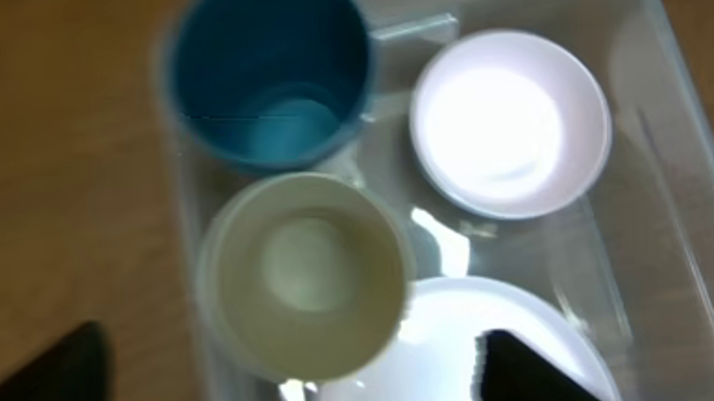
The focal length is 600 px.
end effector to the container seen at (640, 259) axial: 26.6 cm.
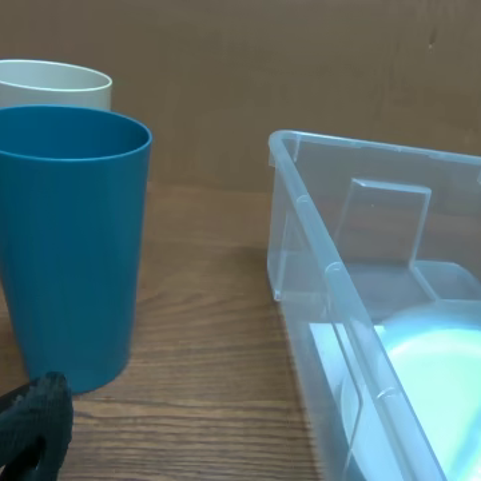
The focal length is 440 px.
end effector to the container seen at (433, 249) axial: 38.0 cm.
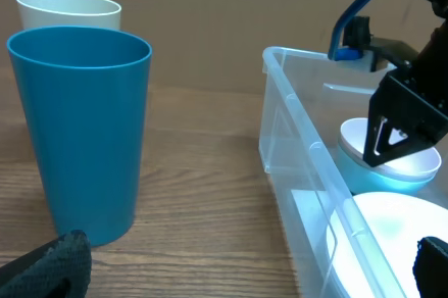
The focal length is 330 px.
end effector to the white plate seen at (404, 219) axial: 19.7 cm.
